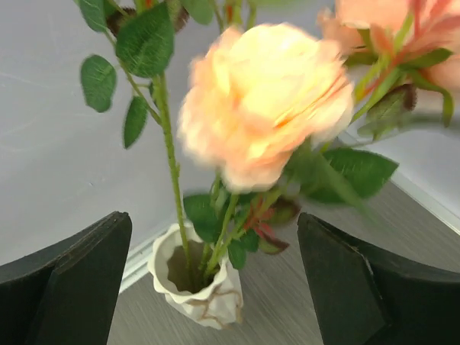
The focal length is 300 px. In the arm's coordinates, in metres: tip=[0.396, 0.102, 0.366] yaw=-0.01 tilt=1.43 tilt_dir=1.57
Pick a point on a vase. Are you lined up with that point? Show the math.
Vase: at (213, 307)
Going straight down, the gripper lands at: (227, 286)
Gap right in the picture ≈ -0.014 m
Gap up in the picture ≈ -0.013 m
Picture right, in the arm's axes = (cos(yaw), sin(yaw)) = (cos(-0.01), sin(-0.01)) = (1.000, -0.010)
Picture up, in the arm's axes = (-sin(yaw), cos(yaw)) = (0.010, 1.000)
Move = gap right × picture right + gap up × picture up = -0.014 × (1.000, -0.010) + (-0.013) × (0.010, 1.000) = (-0.014, -0.013) m
New position = tip + move = (0.396, 0.102) + (-0.014, -0.013) = (0.382, 0.089) m
Length of the move = √((-0.014)² + (-0.013)²) = 0.019 m
Lined up (within 0.02 m)? 0.019 < 0.02, so yes
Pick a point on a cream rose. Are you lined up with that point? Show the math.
Cream rose: at (271, 87)
Going straight down, the gripper lands at: (227, 286)
Gap right in the picture ≈ 0.028 m
Gap up in the picture ≈ 0.035 m
Picture right, in the arm's axes = (cos(yaw), sin(yaw)) = (cos(-0.01), sin(-0.01)) = (1.000, -0.010)
Picture up, in the arm's axes = (-sin(yaw), cos(yaw)) = (0.010, 1.000)
Move = gap right × picture right + gap up × picture up = 0.028 × (1.000, -0.010) + 0.035 × (0.010, 1.000) = (0.028, 0.035) m
New position = tip + move = (0.396, 0.102) + (0.028, 0.035) = (0.424, 0.137) m
Length of the move = √(0.028² + 0.035²) = 0.045 m
Lined up (within 0.02 m)? 0.045 ≥ 0.02, so no
